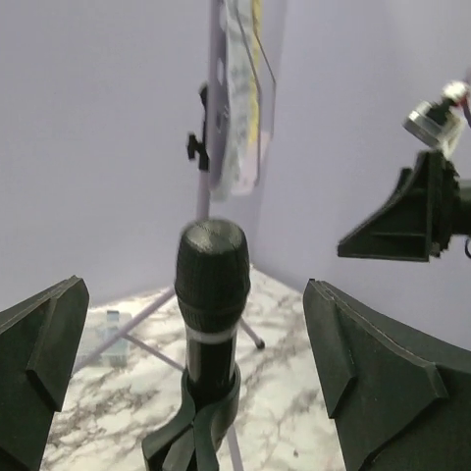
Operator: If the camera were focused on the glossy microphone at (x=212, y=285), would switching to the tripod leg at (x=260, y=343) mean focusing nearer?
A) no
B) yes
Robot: A) no
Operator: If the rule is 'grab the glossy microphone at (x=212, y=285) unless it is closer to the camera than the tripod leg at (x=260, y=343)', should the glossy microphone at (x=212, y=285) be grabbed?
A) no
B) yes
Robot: A) no
